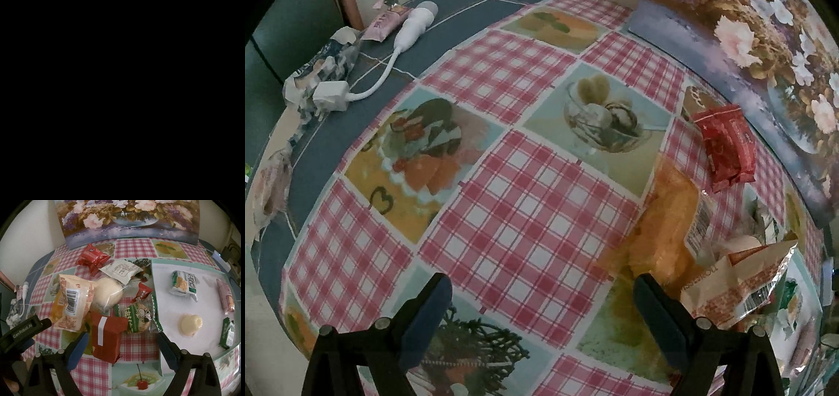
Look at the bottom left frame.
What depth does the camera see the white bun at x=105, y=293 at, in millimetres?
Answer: About 151 mm from the camera.
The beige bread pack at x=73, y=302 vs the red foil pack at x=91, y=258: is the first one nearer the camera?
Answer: yep
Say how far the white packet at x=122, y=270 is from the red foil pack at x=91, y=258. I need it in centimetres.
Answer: About 9.3 cm, straight-line.
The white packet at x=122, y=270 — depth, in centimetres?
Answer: Its depth is about 16.9 cm.
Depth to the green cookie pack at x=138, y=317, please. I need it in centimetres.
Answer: Approximately 13.5 cm.
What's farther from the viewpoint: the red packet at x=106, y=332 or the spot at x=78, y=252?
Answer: The more distant is the spot at x=78, y=252.
